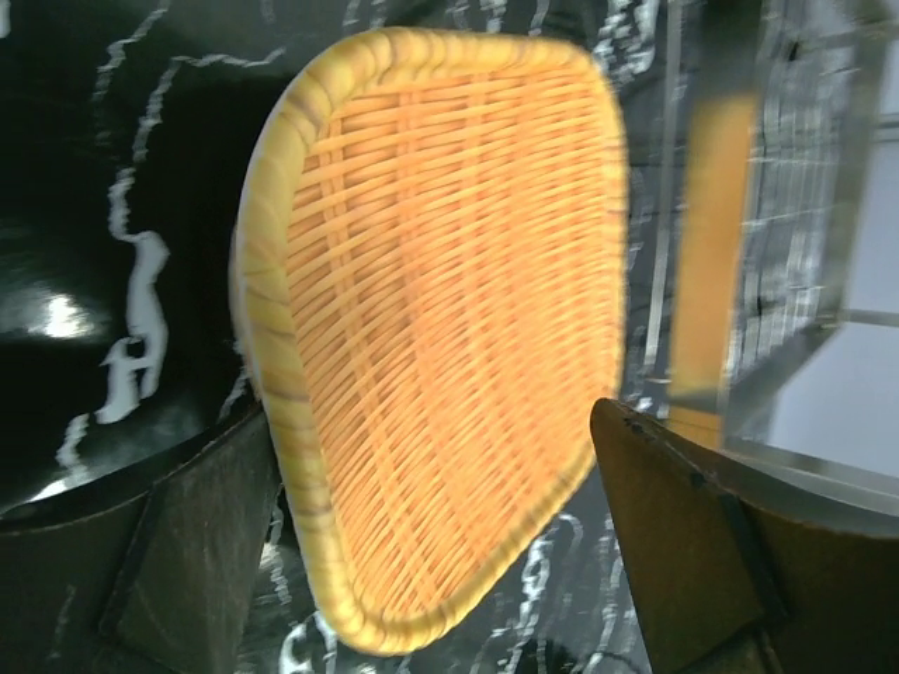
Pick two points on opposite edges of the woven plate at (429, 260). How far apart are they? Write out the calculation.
Real size: about 19.7 cm
Opposite edges: (419, 646), (435, 32)
Size in the image = sqrt((435 - 419)^2 + (646 - 32)^2) = 614 px
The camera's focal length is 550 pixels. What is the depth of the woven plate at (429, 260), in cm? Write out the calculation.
Depth = focal length * real size / size in the image = 550 * 19.7 / 614 = 17.6 cm
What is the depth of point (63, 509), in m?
0.07
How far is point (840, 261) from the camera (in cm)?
54.2
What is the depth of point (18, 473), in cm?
13.6
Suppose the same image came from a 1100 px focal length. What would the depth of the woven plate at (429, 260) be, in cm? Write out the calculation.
Depth = focal length * real size / size in the image = 1100 * 19.7 / 614 = 35.3 cm
